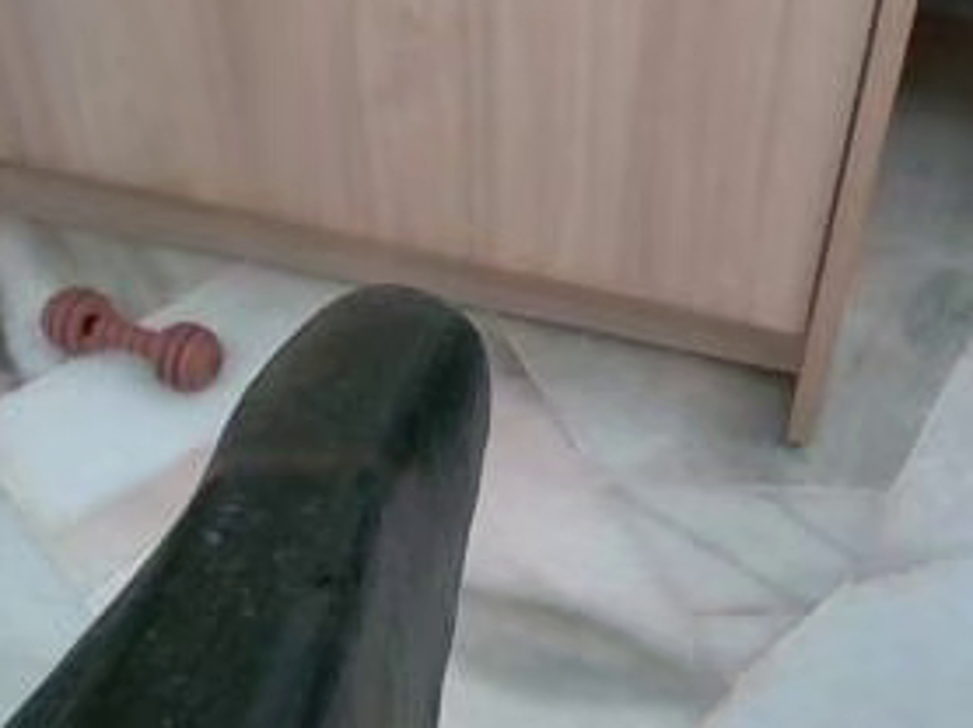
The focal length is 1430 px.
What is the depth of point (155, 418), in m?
0.813
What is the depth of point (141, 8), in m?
0.740
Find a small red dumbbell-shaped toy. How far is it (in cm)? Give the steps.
Position in the image: (82, 320)
Opposite edges: (44, 308), (219, 368)
Size in the image = √((219 - 44)² + (368 - 308)²) = 185 px
Actual size ≈ 11.0 cm
Depth = focal length × actual size / size in the image = 1430 × 11.0 / 185 = 85.0 cm
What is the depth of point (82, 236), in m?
0.914
